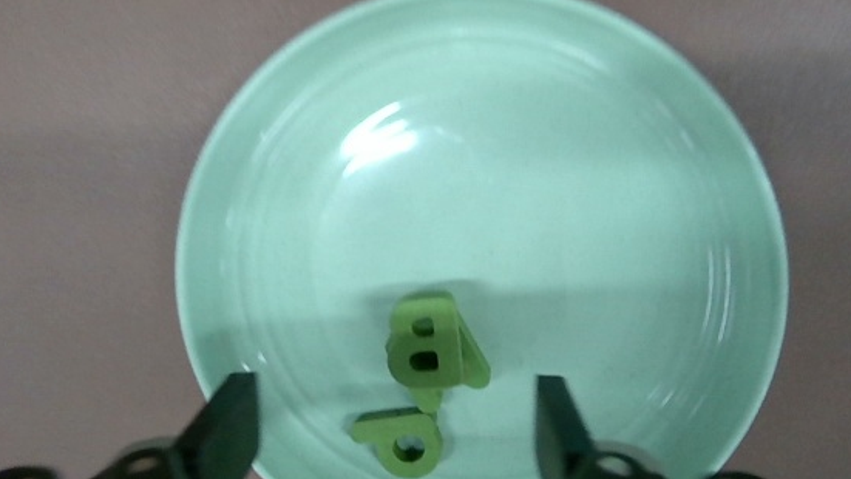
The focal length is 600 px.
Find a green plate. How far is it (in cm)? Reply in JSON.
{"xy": [491, 142], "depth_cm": 20.9}
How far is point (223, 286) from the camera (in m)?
0.21
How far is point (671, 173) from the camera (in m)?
0.20
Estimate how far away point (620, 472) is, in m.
0.11
